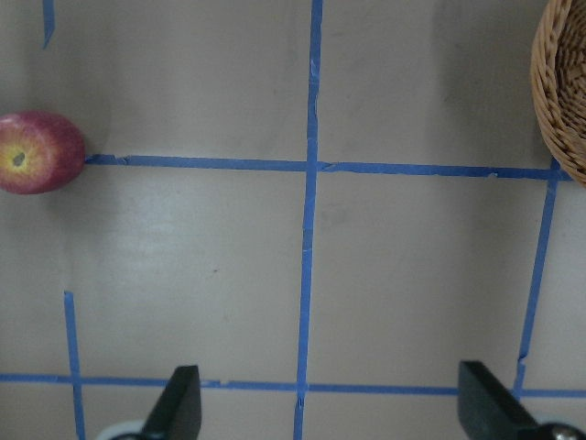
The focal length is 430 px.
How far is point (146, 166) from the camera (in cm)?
41.2
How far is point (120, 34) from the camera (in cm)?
38.6
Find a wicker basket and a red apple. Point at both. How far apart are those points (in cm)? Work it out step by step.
Wicker basket: at (564, 86), depth ≈ 38.1 cm
Red apple: at (41, 144), depth ≈ 35.2 cm
Difference in the image plane ≈ 45.6 cm
Depth difference = 38.1 - 35.2 = 2.9 cm
Total distance = √(difference in the image plane² + depth difference²) = √(45.6² + 2.9²) = 45.7 cm
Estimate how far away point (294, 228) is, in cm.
42.5
